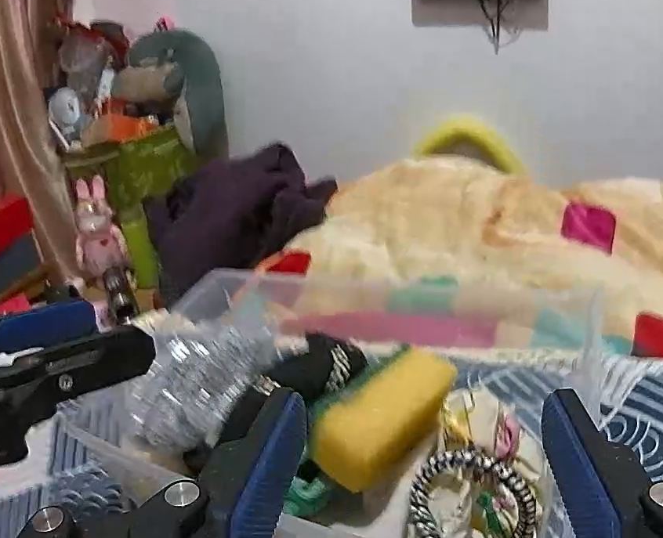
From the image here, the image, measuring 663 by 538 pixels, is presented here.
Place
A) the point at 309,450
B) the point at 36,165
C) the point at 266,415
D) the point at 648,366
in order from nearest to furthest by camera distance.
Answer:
the point at 266,415 < the point at 309,450 < the point at 648,366 < the point at 36,165

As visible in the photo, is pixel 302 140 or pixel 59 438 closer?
pixel 59 438

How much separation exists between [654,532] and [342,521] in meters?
0.153

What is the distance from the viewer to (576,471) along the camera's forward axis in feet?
0.271

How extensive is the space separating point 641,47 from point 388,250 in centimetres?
107.7

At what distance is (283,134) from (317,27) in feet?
1.365

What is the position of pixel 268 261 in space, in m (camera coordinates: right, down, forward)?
(-0.100, -0.012, 0.761)

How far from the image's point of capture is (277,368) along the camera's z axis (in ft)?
0.715

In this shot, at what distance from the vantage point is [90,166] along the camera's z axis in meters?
1.551

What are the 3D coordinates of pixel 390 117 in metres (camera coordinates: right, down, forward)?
(0.185, -0.506, 1.550)

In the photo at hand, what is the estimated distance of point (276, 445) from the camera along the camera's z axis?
9.6 cm

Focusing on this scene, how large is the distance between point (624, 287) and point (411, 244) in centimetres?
31.3

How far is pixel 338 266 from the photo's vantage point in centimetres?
69.6

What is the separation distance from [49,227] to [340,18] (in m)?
1.302

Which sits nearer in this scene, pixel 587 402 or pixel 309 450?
pixel 587 402

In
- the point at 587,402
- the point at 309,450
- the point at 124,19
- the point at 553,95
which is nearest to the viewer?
the point at 587,402

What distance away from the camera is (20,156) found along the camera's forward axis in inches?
60.66

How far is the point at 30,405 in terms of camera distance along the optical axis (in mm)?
118

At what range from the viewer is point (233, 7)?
158.1 centimetres

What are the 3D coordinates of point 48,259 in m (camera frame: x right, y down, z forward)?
(-1.127, -0.044, 1.682)

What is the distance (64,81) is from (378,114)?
1.378 m

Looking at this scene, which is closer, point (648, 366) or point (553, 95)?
point (648, 366)

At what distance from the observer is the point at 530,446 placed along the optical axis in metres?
0.198
